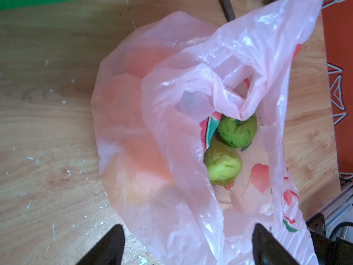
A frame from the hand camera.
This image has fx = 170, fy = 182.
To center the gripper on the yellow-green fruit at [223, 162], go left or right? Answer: right
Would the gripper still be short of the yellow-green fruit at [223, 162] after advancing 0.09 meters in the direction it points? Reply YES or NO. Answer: YES
